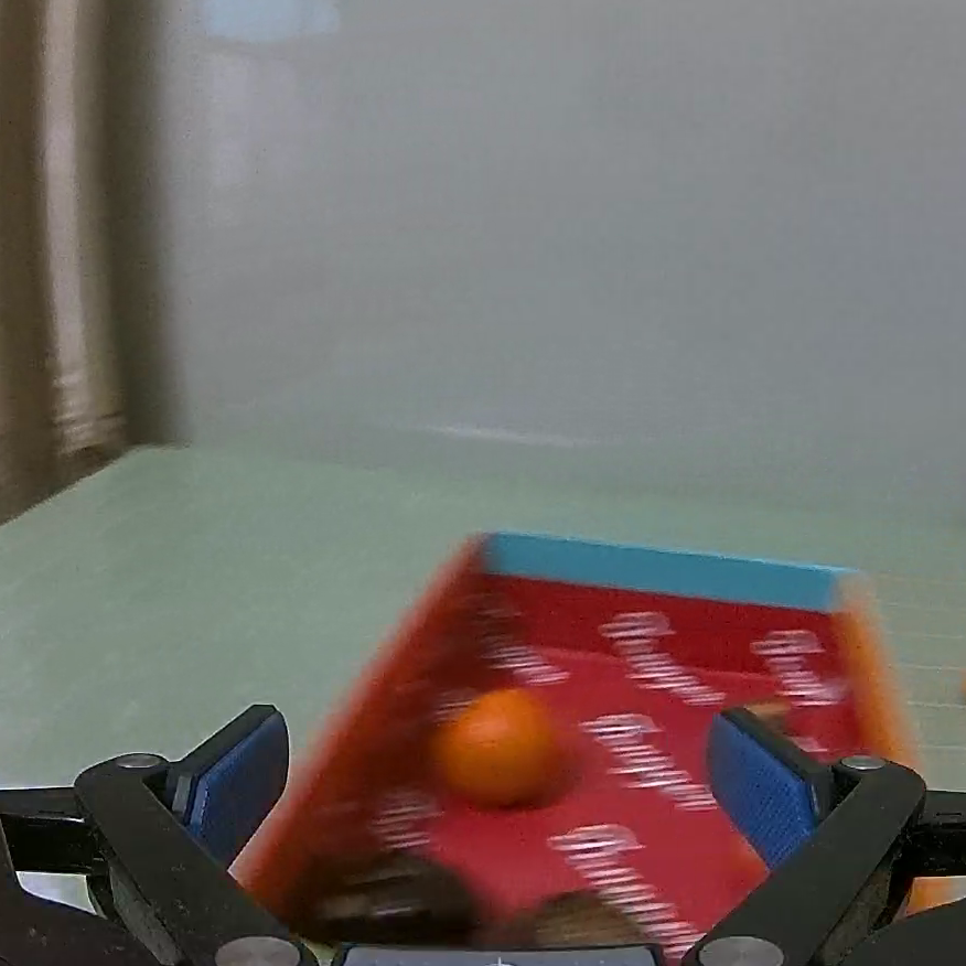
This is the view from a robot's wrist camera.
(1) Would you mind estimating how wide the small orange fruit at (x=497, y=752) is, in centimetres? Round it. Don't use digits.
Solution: Four centimetres
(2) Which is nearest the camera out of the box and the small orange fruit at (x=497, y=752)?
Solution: The small orange fruit
